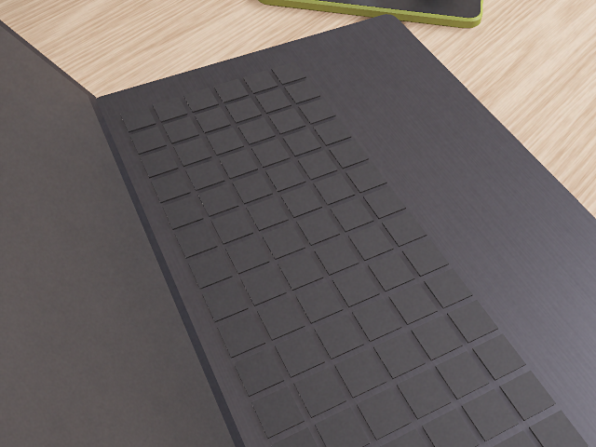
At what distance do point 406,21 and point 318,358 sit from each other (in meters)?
0.271

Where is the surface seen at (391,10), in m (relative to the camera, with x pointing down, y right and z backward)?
(-0.147, 0.065, -0.431)

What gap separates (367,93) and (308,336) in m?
0.165

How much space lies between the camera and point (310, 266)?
0.293 m

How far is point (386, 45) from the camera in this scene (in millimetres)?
399

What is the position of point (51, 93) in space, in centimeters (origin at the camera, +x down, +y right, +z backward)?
(-6.4, -12.1, -30.5)

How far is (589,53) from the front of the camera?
0.415m

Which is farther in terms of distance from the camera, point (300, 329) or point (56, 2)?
point (56, 2)

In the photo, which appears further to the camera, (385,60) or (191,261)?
(385,60)

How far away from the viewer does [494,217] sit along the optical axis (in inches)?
12.32

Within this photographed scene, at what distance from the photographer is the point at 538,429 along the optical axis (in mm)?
246

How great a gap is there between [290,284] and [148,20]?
0.247m

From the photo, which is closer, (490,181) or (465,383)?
(465,383)

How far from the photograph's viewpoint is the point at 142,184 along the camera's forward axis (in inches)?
12.79

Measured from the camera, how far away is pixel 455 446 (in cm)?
24.1

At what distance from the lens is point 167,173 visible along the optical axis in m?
0.330

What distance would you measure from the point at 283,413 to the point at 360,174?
0.443 feet
